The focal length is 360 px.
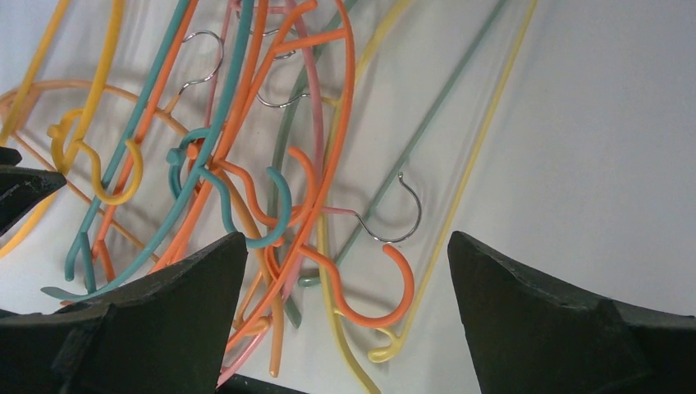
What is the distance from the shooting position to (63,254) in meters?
0.353

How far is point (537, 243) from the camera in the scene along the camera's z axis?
10.59 inches

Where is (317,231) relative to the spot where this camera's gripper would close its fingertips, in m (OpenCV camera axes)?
(-0.026, 0.011, 0.141)

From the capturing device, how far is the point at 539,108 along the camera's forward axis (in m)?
0.270

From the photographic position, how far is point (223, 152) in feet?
0.894

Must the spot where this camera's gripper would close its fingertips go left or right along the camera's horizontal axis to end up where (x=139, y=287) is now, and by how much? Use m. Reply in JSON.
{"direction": "left", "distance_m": 0.051}

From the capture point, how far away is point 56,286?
1.161ft

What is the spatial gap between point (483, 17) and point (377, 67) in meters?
0.092

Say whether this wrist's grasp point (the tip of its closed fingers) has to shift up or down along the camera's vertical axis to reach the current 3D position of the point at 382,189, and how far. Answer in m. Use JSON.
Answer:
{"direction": "up", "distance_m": 0.023}

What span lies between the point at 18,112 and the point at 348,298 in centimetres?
38.8

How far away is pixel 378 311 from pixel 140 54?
329 mm

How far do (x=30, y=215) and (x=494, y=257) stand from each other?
17.58 inches

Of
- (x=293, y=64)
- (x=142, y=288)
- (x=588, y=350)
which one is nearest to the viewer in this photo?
(x=588, y=350)

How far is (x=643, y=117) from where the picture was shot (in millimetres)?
257

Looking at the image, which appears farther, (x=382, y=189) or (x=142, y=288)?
(x=382, y=189)

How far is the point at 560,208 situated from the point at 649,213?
60mm

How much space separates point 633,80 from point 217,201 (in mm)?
348

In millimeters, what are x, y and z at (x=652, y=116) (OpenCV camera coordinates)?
(220, -59, 256)

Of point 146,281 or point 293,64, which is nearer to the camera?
point 146,281

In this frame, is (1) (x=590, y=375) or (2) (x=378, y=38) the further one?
(2) (x=378, y=38)

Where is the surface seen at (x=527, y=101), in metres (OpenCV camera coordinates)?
(0.137, -0.074, 0.272)

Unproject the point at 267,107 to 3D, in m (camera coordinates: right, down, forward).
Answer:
(-0.074, -0.080, 0.314)

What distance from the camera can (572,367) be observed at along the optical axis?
0.067 metres

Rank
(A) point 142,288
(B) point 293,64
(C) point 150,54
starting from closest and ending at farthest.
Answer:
(A) point 142,288
(B) point 293,64
(C) point 150,54

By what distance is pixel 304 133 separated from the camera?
1.003 ft

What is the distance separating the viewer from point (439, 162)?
284 mm

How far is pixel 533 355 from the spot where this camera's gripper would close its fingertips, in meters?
0.084
